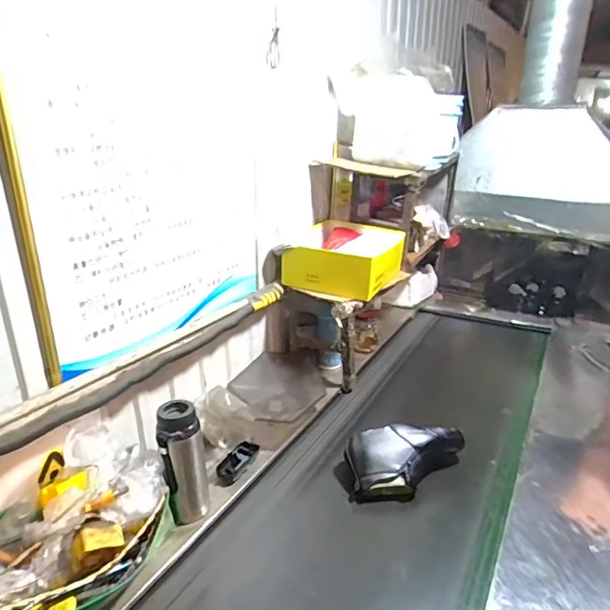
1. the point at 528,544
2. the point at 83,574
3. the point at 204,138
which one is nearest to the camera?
the point at 83,574

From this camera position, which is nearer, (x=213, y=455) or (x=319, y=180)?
(x=213, y=455)

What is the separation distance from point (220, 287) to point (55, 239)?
496mm

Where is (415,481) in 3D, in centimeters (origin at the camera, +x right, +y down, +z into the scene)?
(25.4, 40.4, 110.6)

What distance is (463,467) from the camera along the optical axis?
121.1 cm

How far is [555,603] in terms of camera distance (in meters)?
0.798

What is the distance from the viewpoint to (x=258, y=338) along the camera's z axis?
1.492 m

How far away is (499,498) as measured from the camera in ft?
3.416

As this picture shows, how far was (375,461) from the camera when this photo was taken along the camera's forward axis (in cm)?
112.8

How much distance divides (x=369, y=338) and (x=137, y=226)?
953 millimetres

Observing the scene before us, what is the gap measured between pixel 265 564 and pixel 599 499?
28.49 inches

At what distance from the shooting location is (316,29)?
50.24 inches

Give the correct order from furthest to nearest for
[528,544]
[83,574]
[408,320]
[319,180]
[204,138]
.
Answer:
1. [408,320]
2. [319,180]
3. [204,138]
4. [528,544]
5. [83,574]

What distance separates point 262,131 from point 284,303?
539 millimetres

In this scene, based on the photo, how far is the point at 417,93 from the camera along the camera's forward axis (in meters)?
1.358

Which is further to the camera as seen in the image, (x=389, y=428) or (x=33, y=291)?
(x=389, y=428)

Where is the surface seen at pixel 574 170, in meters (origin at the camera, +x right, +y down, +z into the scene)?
(1.020, -0.508, 1.824)

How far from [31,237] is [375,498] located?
862 millimetres

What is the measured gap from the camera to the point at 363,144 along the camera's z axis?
4.931 feet

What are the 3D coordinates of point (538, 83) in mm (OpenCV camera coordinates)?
(976, -928, 2018)

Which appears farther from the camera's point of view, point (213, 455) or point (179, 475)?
point (213, 455)

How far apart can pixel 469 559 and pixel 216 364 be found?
2.515 ft

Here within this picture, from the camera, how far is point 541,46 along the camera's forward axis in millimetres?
1906
